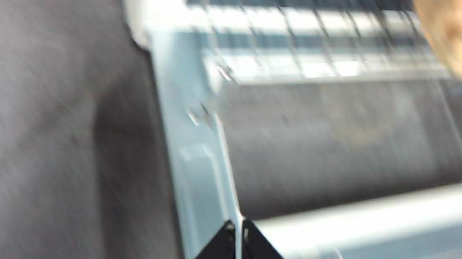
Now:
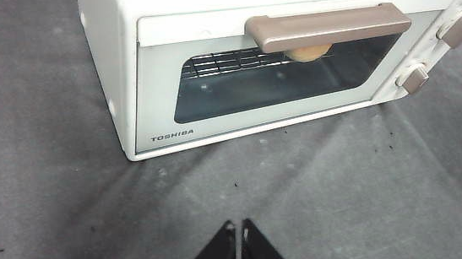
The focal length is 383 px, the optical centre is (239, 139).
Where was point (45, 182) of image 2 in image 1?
[11, 60]
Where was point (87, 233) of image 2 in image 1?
[65, 147]
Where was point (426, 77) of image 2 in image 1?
out of view
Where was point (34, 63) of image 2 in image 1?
out of view
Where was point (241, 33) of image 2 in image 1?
out of view
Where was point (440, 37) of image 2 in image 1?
out of view
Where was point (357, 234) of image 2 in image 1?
hidden
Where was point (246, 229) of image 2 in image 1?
on the gripper
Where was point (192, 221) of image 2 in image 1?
hidden
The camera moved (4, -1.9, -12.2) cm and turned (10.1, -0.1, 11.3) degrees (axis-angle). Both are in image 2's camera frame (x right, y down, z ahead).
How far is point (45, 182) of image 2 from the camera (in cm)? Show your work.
Match in image 1: (11, 60)
Lens distortion: small
Without the rotation = (11, 60) rotated by (-10.1, 0.1, -11.3) degrees = (10, 174)
Shift in x = 10 - 45 = -35 px
Pixels from centre = 10 - 239 = -229 px
Depth = (focal length * move right - pixels from centre * move ahead) / shift = (383 * 4 - (-229) * (-12.2)) / (-35) = (1532 - 2793.8) / (-35) = -1261.8 / (-35) = 36.1 cm
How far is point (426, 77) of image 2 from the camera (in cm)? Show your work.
Match in image 1: out of view, so can't triangulate
Depth ~ 43.8 cm
